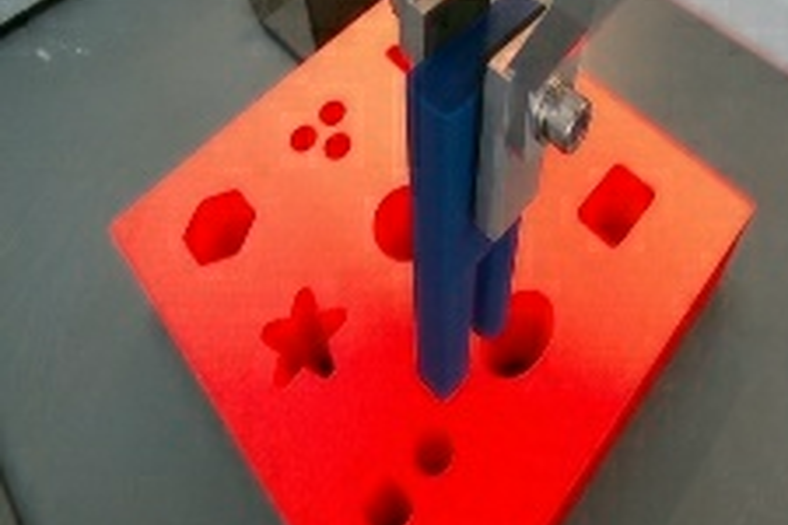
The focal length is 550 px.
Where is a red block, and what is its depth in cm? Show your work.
Pixel: (274, 257)
Edges: (166, 178), (598, 464)
Size in pixels = √((598 − 166)² + (464 − 178)²) = 518 px
Real size ≈ 23.8 cm
Depth = focal length × real size ÷ size in pixels = 550 × 23.8 ÷ 518 = 25.3 cm
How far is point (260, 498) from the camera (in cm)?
26.5
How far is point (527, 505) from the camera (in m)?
0.21
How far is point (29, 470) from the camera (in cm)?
27.6
